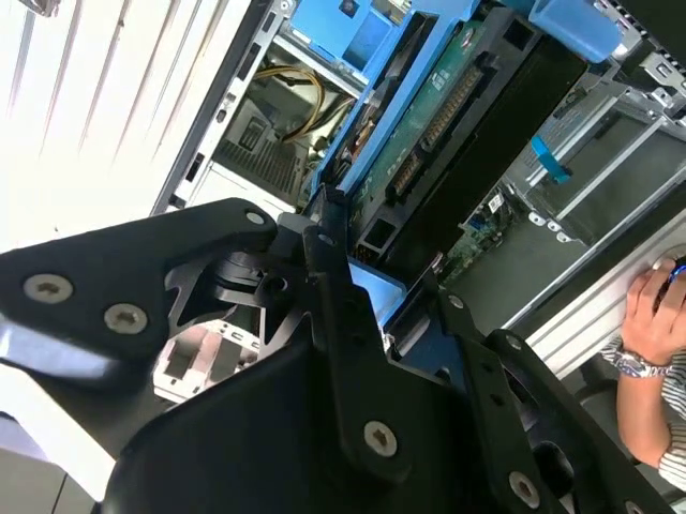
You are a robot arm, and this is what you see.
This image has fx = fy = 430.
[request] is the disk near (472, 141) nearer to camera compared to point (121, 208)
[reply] yes
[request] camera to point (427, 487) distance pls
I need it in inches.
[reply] 2.6
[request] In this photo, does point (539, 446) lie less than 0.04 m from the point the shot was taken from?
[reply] no
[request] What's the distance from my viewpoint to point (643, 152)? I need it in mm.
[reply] 390
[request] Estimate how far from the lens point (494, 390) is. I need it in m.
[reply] 0.087
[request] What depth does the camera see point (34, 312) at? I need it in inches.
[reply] 2.4
